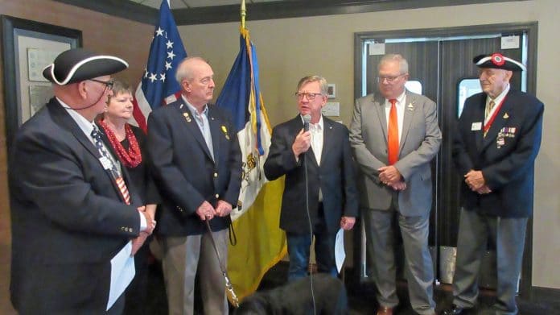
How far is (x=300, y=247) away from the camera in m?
2.58

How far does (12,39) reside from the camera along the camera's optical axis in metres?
2.49

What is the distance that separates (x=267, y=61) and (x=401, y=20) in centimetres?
106

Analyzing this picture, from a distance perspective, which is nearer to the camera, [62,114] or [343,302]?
[62,114]

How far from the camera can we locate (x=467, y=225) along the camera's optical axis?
2682 mm

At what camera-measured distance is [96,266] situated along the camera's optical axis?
60.4 inches

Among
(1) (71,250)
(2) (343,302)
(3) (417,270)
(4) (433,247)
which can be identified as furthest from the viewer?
(4) (433,247)

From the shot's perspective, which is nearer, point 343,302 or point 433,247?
point 343,302

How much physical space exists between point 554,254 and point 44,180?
10.3ft

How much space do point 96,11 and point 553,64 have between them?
3.12 meters

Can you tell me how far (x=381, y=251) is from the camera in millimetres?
2721

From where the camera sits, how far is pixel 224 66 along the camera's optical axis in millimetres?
3699

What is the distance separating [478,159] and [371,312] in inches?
46.0

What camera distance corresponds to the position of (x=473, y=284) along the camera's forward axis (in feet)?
8.95

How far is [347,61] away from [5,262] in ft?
8.52

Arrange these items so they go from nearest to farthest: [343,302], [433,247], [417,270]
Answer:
1. [343,302]
2. [417,270]
3. [433,247]

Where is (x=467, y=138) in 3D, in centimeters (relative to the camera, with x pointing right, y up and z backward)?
(113, 12, -266)

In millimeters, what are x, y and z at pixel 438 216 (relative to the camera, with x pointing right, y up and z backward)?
(1185, -438, -3307)

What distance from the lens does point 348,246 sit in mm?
3463

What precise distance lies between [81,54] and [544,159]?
2.87 metres

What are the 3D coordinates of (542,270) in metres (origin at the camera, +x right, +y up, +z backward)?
(1.80, -0.77, -3.04)

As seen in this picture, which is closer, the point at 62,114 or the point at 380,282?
the point at 62,114

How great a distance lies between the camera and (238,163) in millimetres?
2389
